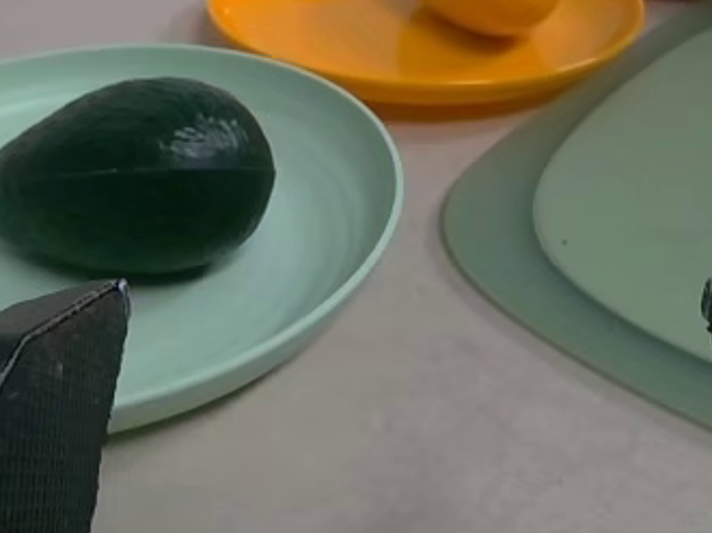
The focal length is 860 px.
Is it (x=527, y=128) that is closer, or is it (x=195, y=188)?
(x=195, y=188)

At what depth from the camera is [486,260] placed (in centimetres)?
25.2

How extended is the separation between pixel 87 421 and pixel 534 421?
0.457ft

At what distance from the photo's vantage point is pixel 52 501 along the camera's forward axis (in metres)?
0.078

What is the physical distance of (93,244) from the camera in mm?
222

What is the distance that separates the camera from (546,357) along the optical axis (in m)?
0.223

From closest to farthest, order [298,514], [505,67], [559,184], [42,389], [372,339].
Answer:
1. [42,389]
2. [298,514]
3. [372,339]
4. [559,184]
5. [505,67]

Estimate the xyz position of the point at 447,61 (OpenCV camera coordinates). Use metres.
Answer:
(0.038, -0.085, 0.349)

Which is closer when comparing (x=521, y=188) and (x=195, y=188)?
(x=195, y=188)

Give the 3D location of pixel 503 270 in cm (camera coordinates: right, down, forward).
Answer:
(4.3, 0.1, 24.8)

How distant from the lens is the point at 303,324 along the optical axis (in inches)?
7.73

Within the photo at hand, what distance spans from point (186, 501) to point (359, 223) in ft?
0.320

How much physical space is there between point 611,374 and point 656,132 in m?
0.130

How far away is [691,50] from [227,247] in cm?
25.0

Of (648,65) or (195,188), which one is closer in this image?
(195,188)

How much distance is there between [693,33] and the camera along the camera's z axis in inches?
15.31

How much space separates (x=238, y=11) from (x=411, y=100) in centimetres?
10.6

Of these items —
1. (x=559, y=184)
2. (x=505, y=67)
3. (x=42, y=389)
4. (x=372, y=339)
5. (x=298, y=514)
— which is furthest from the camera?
(x=505, y=67)

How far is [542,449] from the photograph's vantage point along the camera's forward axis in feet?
0.658

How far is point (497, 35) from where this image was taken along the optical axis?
1.173 feet

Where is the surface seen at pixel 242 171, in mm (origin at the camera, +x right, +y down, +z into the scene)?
(-30, -25, 220)

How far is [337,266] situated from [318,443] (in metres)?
0.057

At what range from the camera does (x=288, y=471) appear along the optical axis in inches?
7.68
